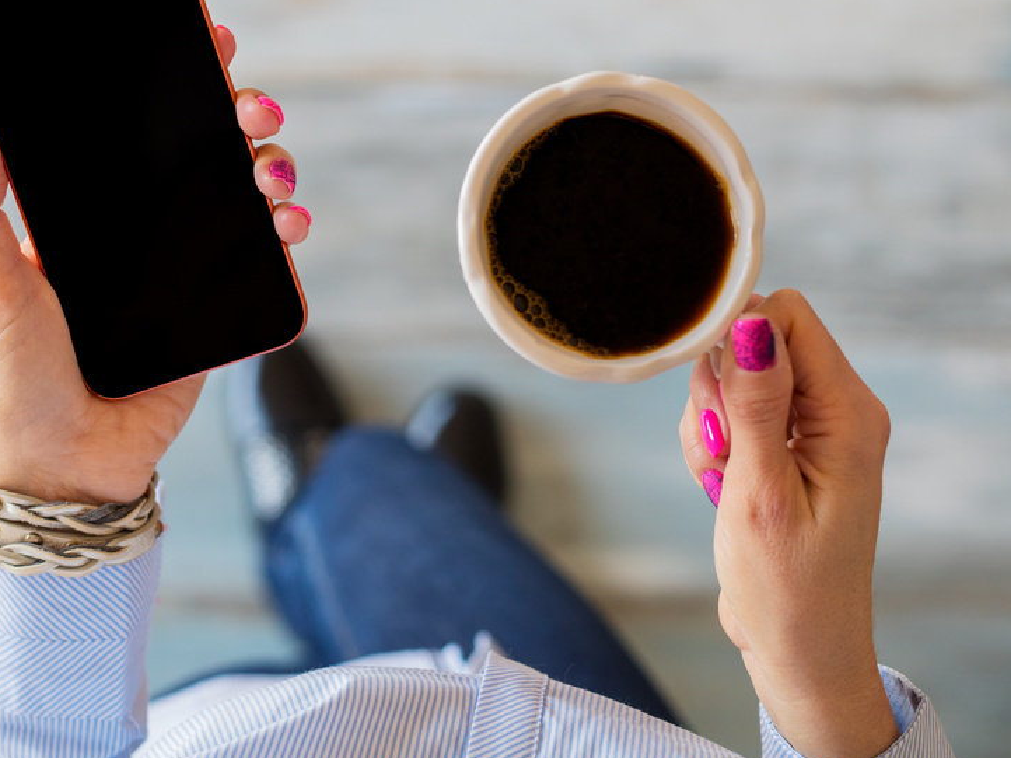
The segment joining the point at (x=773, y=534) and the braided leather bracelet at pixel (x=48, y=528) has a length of 22.7 cm.
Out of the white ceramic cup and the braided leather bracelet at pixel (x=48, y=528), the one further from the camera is the braided leather bracelet.
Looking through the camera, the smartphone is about 40.1 cm away.
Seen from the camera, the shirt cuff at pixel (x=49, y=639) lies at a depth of 40.6 cm.
